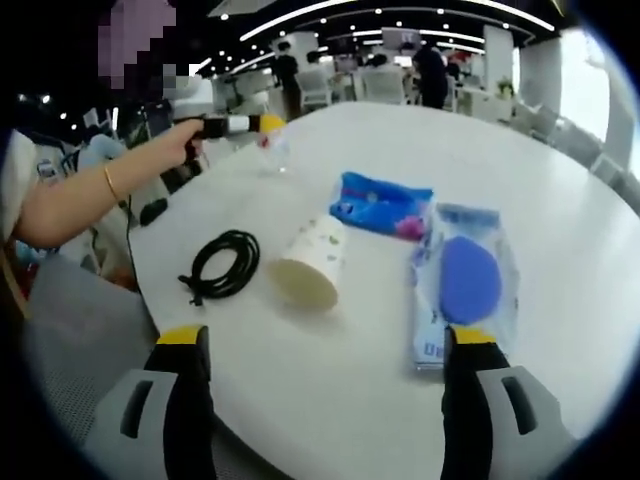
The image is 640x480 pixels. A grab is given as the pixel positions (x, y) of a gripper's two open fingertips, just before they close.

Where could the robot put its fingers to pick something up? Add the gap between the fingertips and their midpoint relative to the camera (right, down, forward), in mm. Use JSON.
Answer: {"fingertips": [[183, 301], [223, 271]], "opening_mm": 70, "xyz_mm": [-155, 65, 234]}

